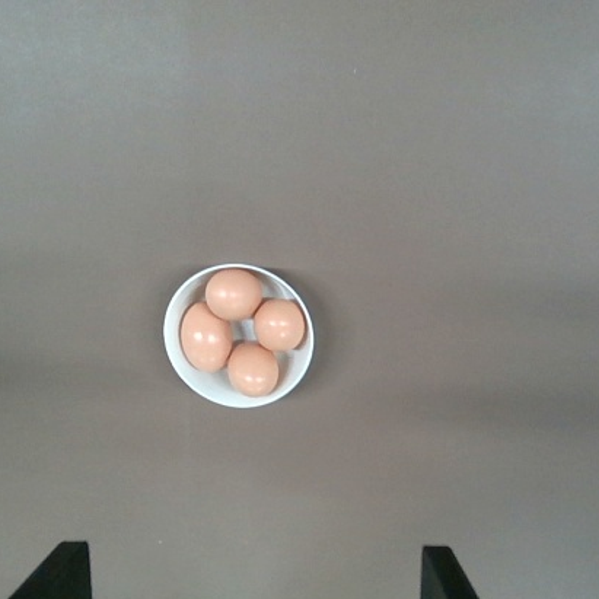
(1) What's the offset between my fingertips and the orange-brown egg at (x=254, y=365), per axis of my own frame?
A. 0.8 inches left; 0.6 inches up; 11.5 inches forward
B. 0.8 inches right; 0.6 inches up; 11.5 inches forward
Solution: A
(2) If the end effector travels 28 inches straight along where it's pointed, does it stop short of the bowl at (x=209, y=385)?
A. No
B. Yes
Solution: A
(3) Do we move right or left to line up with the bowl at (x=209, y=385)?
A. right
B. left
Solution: B
